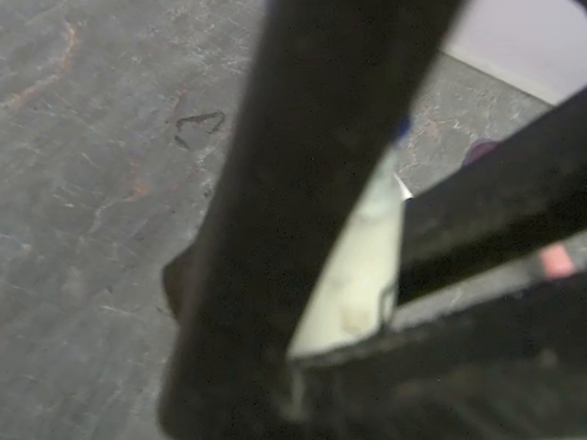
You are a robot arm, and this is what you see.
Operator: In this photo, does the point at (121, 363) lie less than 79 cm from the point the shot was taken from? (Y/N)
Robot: Y
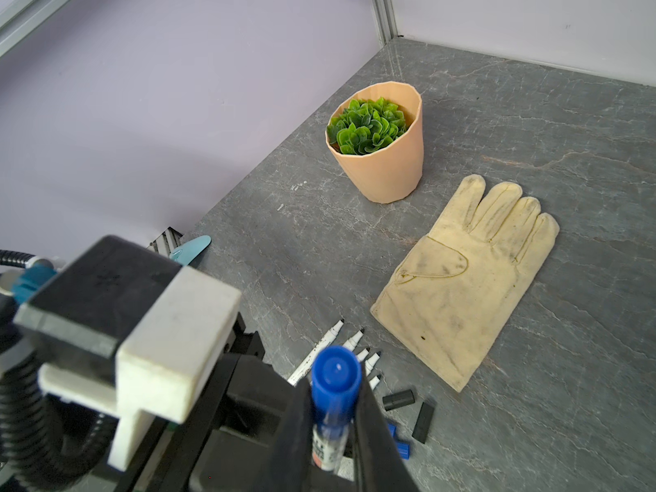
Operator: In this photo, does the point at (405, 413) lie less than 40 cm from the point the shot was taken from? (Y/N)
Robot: Y
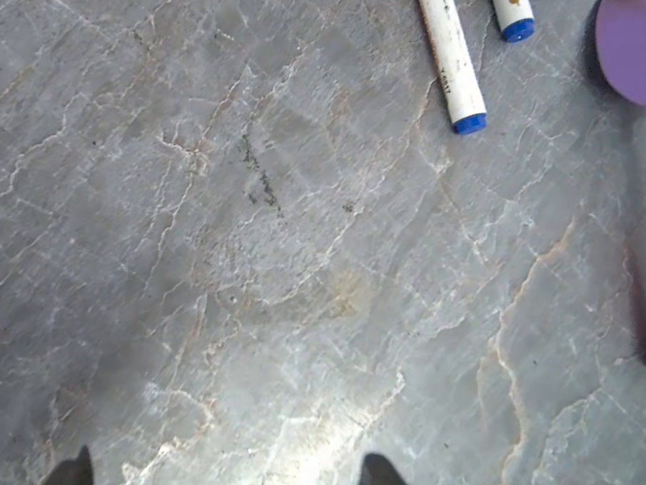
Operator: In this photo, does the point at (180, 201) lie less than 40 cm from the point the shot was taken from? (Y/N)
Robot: Y
